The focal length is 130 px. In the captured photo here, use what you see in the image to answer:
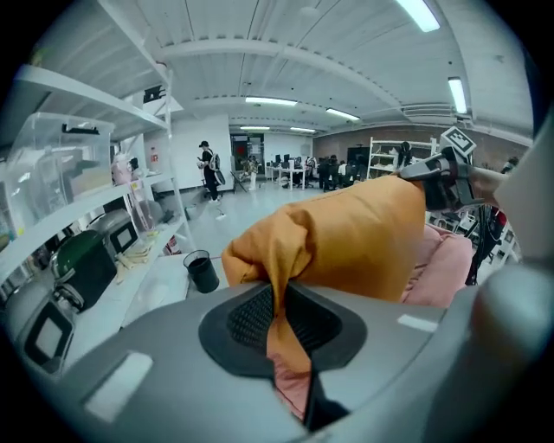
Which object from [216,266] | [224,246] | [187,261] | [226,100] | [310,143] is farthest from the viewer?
[310,143]

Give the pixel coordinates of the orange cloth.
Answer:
[347, 234]

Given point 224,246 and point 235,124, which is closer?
point 224,246

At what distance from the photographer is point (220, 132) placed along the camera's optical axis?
3805mm

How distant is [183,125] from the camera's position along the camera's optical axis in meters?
3.168

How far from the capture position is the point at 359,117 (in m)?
3.122

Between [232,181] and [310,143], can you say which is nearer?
[232,181]

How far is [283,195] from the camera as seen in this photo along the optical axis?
157.83 inches

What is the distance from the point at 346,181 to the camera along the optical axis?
4.177 m

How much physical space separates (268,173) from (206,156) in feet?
11.176

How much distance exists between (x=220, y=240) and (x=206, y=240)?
223 millimetres

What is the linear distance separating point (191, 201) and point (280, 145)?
4.272 metres

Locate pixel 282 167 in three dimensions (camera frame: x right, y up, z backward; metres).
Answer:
(0.147, 1.953, -4.821)

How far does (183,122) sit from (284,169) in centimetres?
385.7

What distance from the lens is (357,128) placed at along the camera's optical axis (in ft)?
13.278

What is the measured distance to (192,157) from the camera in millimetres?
3692

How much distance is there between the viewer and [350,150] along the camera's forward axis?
4.583 metres

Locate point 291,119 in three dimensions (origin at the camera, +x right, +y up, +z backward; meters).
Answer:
(0.528, 4.175, -4.750)
